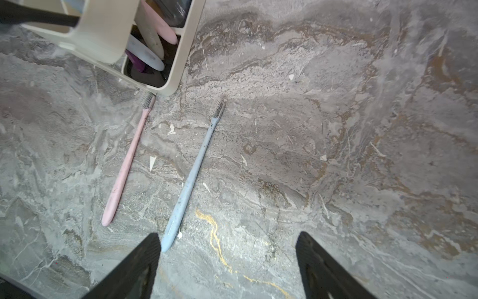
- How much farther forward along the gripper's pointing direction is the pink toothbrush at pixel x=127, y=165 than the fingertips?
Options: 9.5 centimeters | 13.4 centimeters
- 13.4 centimeters
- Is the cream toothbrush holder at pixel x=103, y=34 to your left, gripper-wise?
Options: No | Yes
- Yes
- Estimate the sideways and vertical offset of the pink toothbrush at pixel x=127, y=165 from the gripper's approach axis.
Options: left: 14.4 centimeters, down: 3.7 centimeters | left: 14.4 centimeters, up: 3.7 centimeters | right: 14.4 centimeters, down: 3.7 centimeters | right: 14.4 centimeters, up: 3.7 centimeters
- left: 14.4 centimeters, down: 3.7 centimeters
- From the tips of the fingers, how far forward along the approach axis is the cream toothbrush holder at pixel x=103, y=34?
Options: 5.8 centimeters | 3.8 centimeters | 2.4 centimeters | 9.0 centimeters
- 9.0 centimeters
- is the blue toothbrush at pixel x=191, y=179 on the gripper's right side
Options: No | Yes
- No
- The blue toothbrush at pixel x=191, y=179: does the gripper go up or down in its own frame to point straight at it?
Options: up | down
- down
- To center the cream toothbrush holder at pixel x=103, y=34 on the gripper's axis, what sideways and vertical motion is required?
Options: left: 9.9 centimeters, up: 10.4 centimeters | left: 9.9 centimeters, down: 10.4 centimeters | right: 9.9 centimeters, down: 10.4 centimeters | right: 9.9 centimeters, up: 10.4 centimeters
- left: 9.9 centimeters, up: 10.4 centimeters
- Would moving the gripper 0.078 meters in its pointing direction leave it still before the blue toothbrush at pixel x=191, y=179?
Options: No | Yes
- Yes
